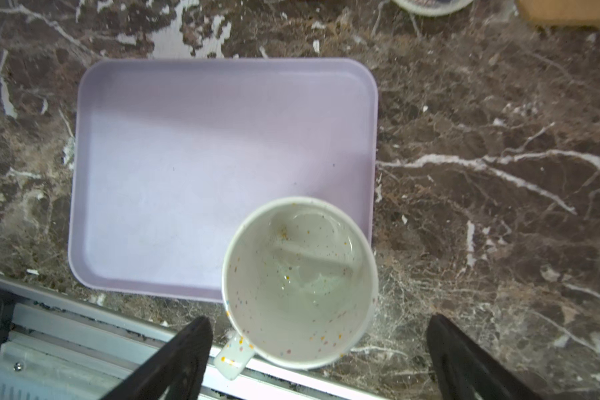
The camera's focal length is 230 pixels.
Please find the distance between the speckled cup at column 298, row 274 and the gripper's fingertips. 122 mm
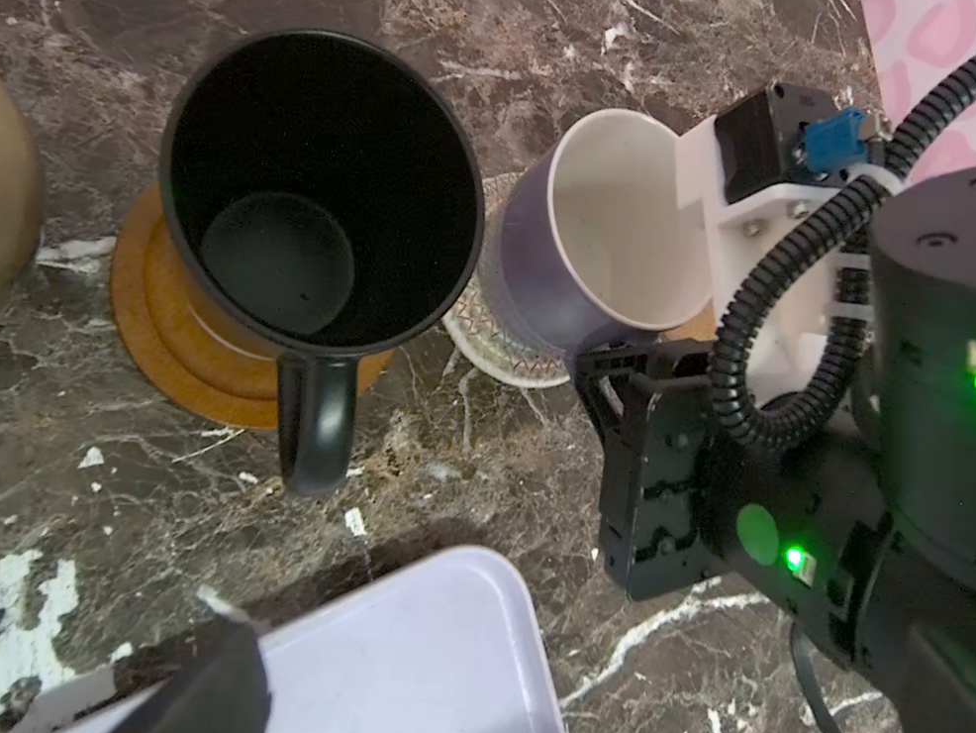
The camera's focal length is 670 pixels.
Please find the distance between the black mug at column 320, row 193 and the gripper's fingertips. 220 mm
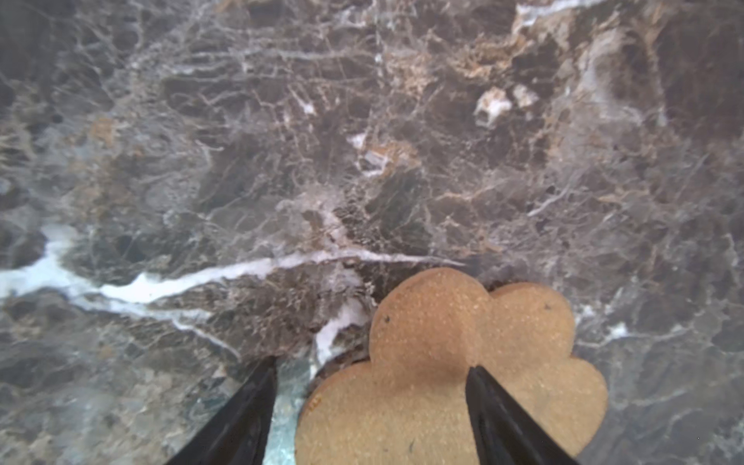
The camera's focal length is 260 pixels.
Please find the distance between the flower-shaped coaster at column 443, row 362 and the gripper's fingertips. 30 mm
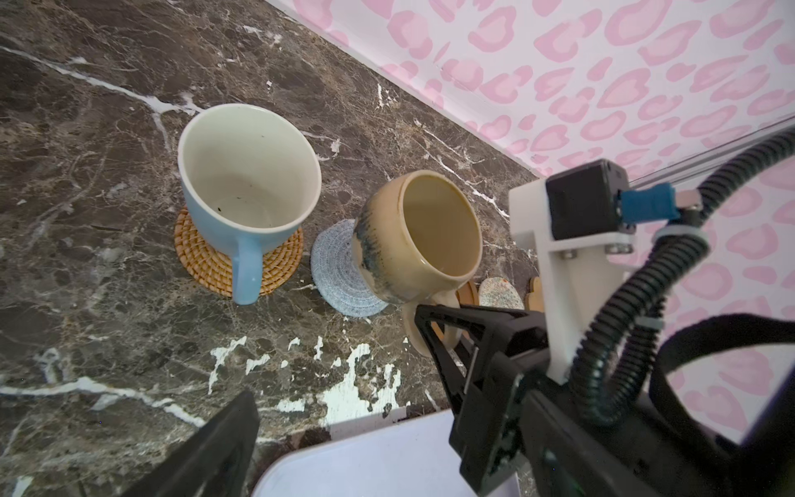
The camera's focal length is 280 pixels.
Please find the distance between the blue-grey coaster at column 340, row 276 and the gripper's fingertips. 212 mm
